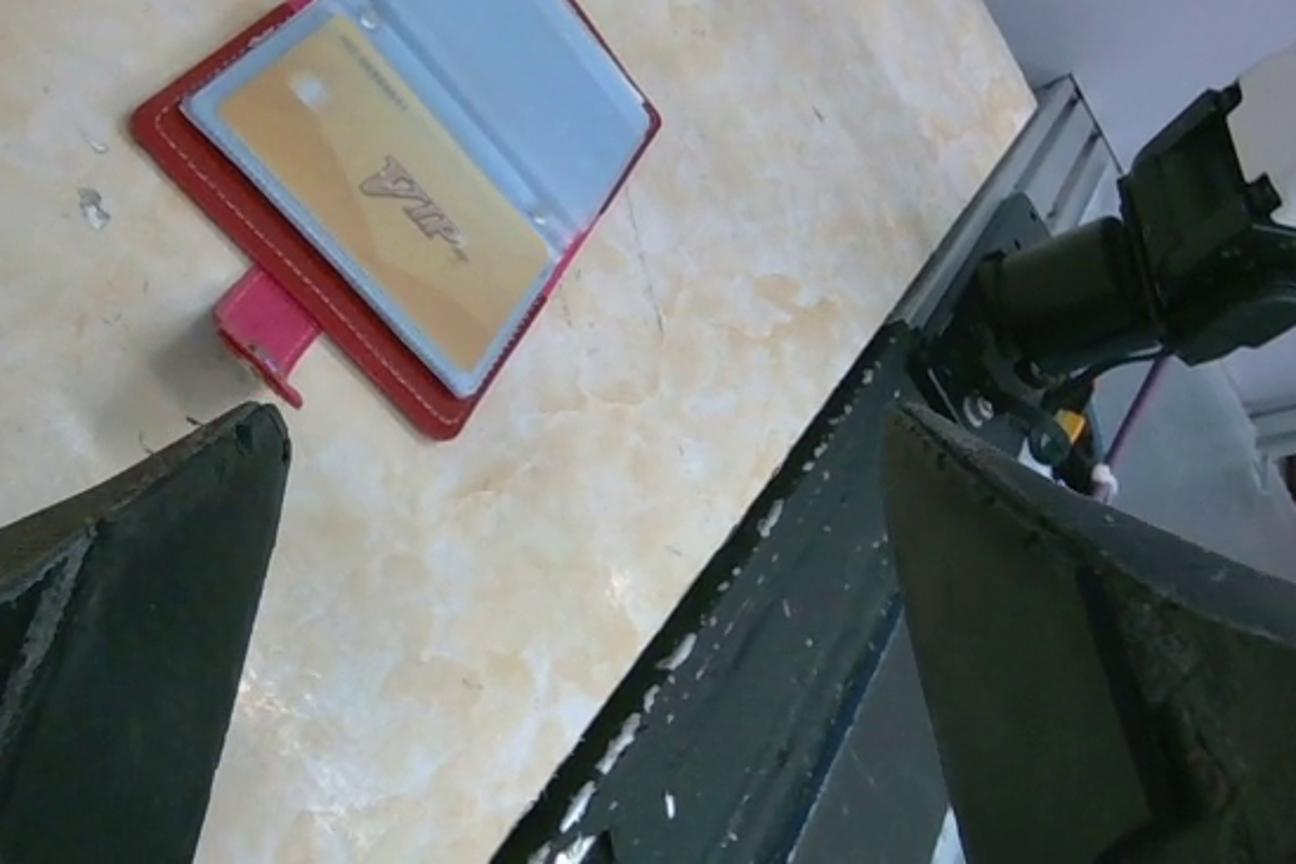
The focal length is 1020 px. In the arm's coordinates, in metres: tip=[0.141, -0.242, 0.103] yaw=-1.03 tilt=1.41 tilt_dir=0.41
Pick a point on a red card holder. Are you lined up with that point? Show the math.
Red card holder: pixel (293, 298)
Going straight down, the gripper lands at: (284, 555)
Gap right in the image ≈ -0.008 m
Gap up in the image ≈ 0.057 m
Image right, in the arm's axes = (cos(yaw), sin(yaw)) = (cos(-1.03), sin(-1.03)) = (0.515, -0.857)
Image up, in the arm's axes = (-sin(yaw), cos(yaw)) = (0.857, 0.515)
Move = gap right * image right + gap up * image up = -0.008 * (0.515, -0.857) + 0.057 * (0.857, 0.515) = (0.045, 0.036) m
Goal = tip + move = (0.141, -0.242) + (0.045, 0.036) = (0.186, -0.206) m
Distance to move = sqrt(0.045^2 + 0.036^2) = 0.058 m
Lined up (within 0.02 m)? 0.058 >= 0.02, so no
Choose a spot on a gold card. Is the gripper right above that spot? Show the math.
Gold card: pixel (329, 119)
Going straight down, the gripper lands at: (284, 555)
Gap right in the image ≈ -0.010 m, ignoring height (the point only appears right of the landing spot because of the viewpoint)
Gap up in the image ≈ 0.102 m
Image right, in the arm's axes = (cos(yaw), sin(yaw)) = (cos(-1.03), sin(-1.03)) = (0.515, -0.857)
Image up, in the arm's axes = (-sin(yaw), cos(yaw)) = (0.857, 0.515)
Move = gap right * image right + gap up * image up = -0.010 * (0.515, -0.857) + 0.102 * (0.857, 0.515) = (0.082, 0.061) m
Goal = tip + move = (0.141, -0.242) + (0.082, 0.061) = (0.223, -0.181) m
Distance to move = sqrt(0.082^2 + 0.061^2) = 0.102 m
Lined up (within 0.02 m)? 0.102 >= 0.02, so no
